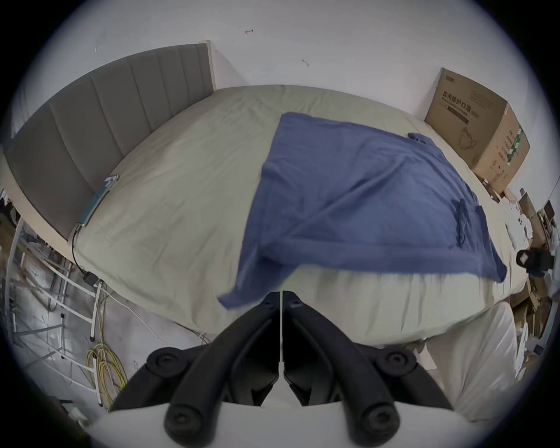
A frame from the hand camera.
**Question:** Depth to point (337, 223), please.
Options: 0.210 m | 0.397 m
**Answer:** 0.210 m

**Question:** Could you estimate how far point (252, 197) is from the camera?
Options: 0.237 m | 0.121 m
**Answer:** 0.237 m

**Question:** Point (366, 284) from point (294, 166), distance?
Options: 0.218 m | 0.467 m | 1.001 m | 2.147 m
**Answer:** 0.218 m

